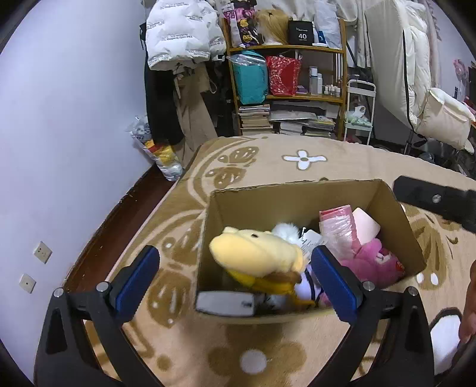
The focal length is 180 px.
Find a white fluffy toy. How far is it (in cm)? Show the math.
Pixel: (287, 231)
Edge pixels: (275, 225), (299, 237)
Size in pixels = √((299 − 275)² + (237 − 225)²) = 27 px
Physical size ≈ 3.7 cm
Depth = focal length × physical size / size in pixels = 180 × 3.7 / 27 = 24.7 cm
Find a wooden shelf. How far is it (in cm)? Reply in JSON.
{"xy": [307, 98], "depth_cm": 92.7}
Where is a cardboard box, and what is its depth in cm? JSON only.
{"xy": [297, 193], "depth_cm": 21.9}
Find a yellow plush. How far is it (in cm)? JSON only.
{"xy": [256, 253], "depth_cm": 13.9}
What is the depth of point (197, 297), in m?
0.129
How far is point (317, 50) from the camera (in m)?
0.741
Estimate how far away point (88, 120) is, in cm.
66.5
